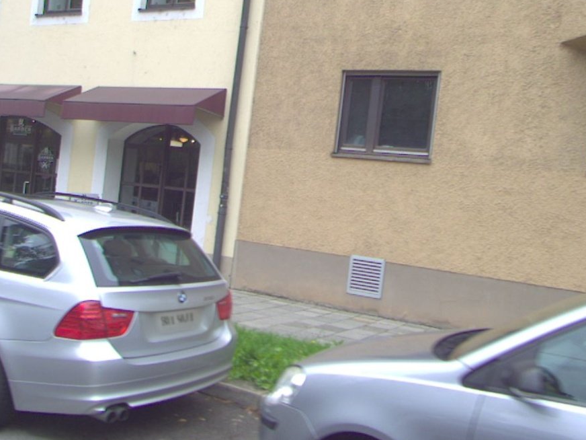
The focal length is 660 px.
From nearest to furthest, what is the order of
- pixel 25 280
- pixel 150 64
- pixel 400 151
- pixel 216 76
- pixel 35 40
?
1. pixel 25 280
2. pixel 400 151
3. pixel 216 76
4. pixel 150 64
5. pixel 35 40

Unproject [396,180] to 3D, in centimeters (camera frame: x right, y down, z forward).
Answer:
(153, -55, 971)

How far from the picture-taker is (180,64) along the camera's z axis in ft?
38.7

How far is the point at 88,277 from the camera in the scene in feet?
12.8

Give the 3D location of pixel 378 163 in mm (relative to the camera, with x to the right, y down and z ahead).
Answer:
(1279, -805, 9861)

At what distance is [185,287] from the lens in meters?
4.36

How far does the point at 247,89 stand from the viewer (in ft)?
36.3

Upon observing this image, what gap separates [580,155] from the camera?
852cm

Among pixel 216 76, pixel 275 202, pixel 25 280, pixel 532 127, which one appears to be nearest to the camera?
pixel 25 280

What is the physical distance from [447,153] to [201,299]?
19.1 feet

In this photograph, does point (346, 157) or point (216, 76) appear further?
point (216, 76)

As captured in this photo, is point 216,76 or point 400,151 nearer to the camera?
point 400,151

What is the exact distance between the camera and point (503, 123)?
9039mm

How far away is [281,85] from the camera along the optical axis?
10740mm

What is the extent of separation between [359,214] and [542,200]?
262 cm

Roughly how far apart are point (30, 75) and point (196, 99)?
15.7 ft

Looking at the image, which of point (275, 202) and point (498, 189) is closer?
point (498, 189)

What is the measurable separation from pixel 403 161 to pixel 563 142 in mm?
2190

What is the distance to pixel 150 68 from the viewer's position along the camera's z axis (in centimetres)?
1212

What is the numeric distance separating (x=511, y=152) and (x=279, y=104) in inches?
148

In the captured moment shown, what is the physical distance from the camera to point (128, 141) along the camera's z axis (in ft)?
42.4

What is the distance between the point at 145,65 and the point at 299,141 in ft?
11.8

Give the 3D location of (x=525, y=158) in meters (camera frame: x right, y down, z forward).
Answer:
(3.12, -0.80, 8.87)
